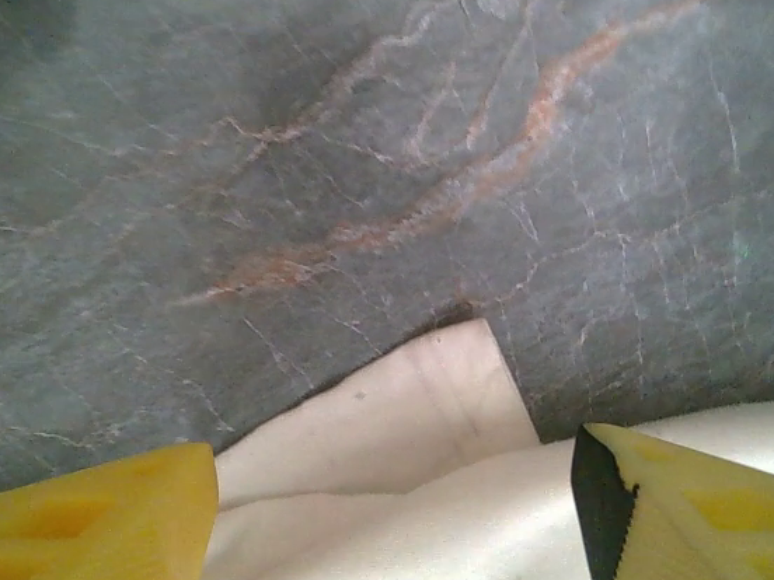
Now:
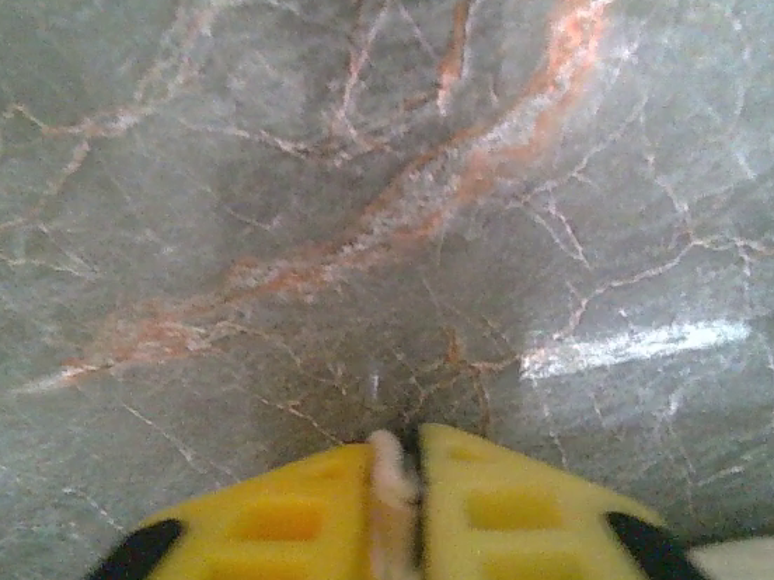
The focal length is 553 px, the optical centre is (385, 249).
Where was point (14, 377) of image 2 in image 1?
[174, 293]
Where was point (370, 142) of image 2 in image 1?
[427, 159]
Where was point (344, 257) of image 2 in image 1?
[402, 226]
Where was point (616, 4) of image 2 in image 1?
[561, 101]
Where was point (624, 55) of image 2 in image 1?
[564, 127]
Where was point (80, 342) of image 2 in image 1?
[226, 271]
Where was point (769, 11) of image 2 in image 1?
[633, 113]
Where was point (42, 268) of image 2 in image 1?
[215, 218]
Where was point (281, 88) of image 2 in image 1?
[382, 125]
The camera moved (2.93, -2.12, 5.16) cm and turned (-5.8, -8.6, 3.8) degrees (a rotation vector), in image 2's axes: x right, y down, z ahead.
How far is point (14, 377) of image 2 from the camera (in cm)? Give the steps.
Match in image 1: (174, 293)
Lens distortion: small
Without the rotation = (174, 293) rotated by (5.8, 8.6, -3.8) degrees = (267, 247)
Parallax in x = 267 - 14 = 253 px
Pixels from centre = 267 - 385 = -118 px
Depth = (focal length * move right - pixels from centre * move ahead) / parallax = (553 * 2.93 - (-118) * 5.16) / 253 = (1620.29 - (-608.88)) / 253 = 2229.17 / 253 = 8.8 cm
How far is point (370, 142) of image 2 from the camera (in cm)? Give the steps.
Match in image 1: (427, 159)
Lens distortion: small
Without the rotation = (427, 159) rotated by (5.8, 8.6, -3.8) degrees = (506, 92)
Parallax in x = 506 - 370 = 136 px
Pixels from centre = 506 - 385 = 121 px
Depth = (focal length * move right - pixels from centre * move ahead) / parallax = (553 * 2.93 - 121 * 5.16) / 136 = (1620.29 - 624.36) / 136 = 995.93 / 136 = 7.3 cm
